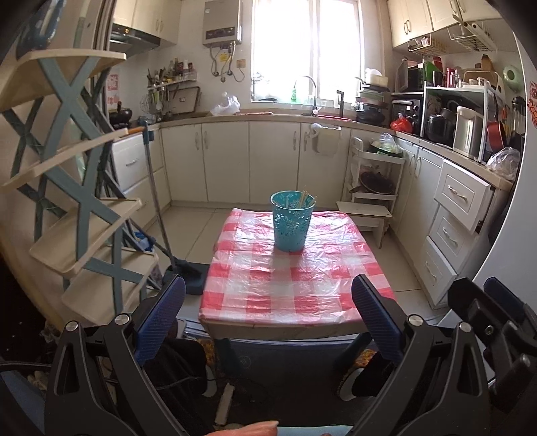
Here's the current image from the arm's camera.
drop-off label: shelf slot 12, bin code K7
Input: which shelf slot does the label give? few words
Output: shelf slot 12
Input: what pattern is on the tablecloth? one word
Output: Checkered
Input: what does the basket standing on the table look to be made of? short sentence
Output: It looks like plastic.
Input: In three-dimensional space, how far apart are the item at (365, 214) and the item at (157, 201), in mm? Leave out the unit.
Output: 1161
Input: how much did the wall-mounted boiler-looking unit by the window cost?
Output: Can't tell the price from a photo.
